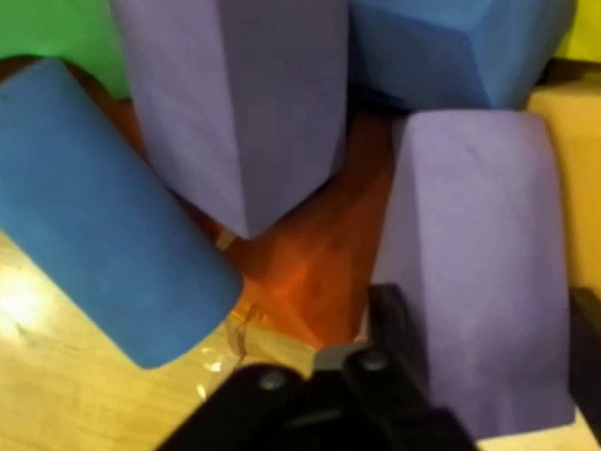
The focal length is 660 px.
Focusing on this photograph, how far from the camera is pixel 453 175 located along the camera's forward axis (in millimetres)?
151

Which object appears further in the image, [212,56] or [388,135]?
[388,135]

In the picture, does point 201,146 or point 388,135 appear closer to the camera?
point 201,146

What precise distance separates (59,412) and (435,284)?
0.671 feet

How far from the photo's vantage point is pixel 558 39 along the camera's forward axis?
0.523ft

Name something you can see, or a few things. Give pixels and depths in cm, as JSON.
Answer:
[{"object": "blue cylinder", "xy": [83, 211], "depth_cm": 17.0}, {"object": "purple block", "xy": [490, 230], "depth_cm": 15.0}]

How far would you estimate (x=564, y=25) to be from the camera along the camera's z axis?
0.159 m

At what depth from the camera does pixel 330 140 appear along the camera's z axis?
6.53 inches

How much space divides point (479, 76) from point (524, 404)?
7.6 cm

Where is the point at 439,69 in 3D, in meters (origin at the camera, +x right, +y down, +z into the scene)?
(0.032, -0.036, 0.152)

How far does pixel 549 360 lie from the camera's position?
0.151m

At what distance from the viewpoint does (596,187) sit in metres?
0.158

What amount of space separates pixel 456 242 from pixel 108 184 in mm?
87

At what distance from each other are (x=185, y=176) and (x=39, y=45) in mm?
51

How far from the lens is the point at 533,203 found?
152mm

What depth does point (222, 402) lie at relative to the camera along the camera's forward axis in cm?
11.0

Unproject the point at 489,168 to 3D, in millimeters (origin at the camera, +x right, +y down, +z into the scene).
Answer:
(44, -13, 151)

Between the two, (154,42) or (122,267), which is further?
(122,267)
